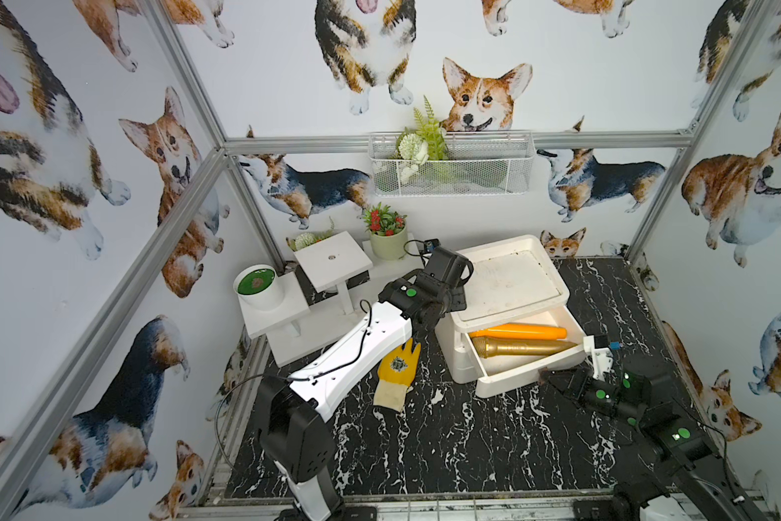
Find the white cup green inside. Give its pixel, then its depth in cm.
(260, 285), 86.9 cm
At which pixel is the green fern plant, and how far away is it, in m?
(427, 140), 0.825 m
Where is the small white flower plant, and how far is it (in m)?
(303, 240), 1.069 m
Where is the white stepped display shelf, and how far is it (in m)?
(288, 328), 1.005 m
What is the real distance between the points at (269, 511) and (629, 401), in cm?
75.0
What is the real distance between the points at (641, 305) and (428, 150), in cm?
78.7
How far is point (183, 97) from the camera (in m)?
0.820
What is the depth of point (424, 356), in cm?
101.4
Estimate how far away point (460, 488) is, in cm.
80.1
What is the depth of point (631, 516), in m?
0.667
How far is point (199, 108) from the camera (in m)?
0.846
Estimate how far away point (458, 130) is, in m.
0.943
